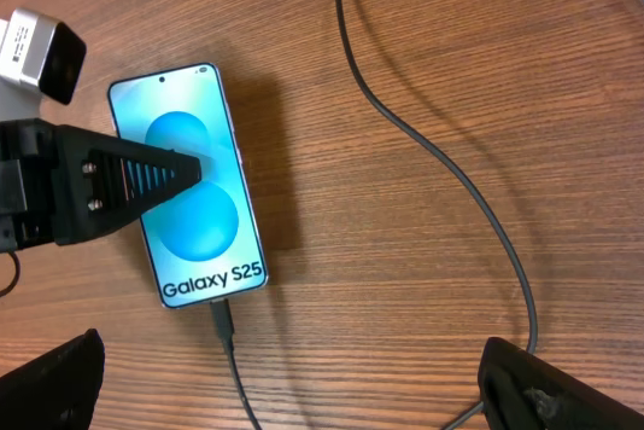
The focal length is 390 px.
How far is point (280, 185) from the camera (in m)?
0.278
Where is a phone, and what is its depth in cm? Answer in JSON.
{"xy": [168, 104], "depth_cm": 23.7}
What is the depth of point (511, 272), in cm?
22.6
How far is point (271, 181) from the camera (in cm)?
28.0
